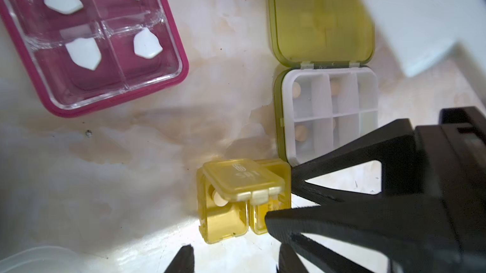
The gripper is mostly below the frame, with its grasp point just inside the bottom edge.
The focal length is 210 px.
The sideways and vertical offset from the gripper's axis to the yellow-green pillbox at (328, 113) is 7.7 cm right and 2.9 cm up.
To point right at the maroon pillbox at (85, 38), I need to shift 7.0 cm left and 8.3 cm up.
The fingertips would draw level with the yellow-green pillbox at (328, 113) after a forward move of 9.9 cm.
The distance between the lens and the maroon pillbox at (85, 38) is 10.1 cm.
